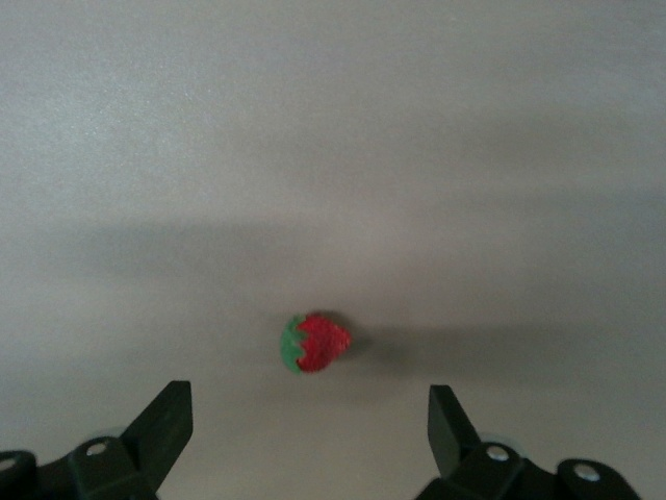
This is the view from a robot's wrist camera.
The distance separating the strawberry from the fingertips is 0.04m.
